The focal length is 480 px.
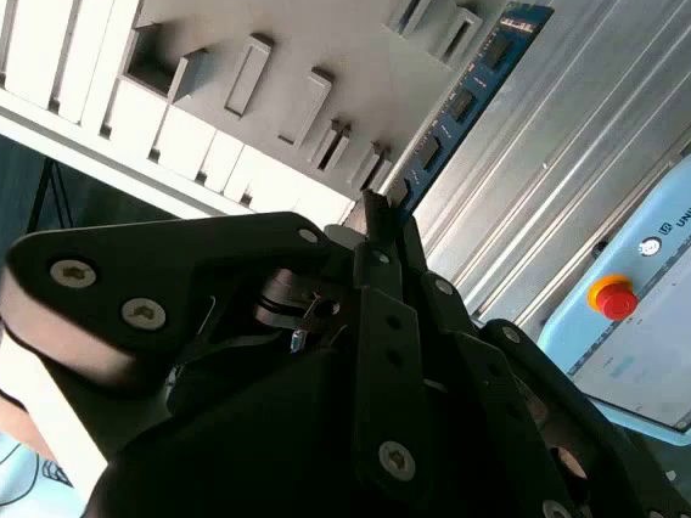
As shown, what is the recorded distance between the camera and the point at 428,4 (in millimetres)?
219

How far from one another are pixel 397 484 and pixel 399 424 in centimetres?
1.1

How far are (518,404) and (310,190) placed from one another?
19.5 centimetres

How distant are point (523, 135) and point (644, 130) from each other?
0.208ft

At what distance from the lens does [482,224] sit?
28.0 centimetres

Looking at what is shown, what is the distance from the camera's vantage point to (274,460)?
0.07 m

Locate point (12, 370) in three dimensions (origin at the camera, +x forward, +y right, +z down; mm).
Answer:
(78, -54, 18)

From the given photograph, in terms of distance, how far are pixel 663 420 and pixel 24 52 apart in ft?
1.43

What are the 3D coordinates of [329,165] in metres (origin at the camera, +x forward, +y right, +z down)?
(0.258, -0.009, -0.050)

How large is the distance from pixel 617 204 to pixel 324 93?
0.581 ft

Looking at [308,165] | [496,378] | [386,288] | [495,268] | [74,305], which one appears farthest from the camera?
[495,268]

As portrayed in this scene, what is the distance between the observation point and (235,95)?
24.0cm

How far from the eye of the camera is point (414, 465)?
68 millimetres

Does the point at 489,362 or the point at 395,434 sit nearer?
the point at 395,434

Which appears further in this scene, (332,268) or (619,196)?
(619,196)

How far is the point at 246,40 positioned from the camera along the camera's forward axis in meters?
0.23

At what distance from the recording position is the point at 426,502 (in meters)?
0.06

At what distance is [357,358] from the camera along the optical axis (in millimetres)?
84

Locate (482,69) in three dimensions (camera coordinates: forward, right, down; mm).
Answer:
(145, 41, -57)

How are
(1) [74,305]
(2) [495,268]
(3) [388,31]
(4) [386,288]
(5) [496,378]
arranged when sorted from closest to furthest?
(1) [74,305], (5) [496,378], (4) [386,288], (3) [388,31], (2) [495,268]

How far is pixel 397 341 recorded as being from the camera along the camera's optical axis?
92 mm

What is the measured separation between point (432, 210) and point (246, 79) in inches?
4.80

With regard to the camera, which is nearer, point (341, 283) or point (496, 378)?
point (496, 378)
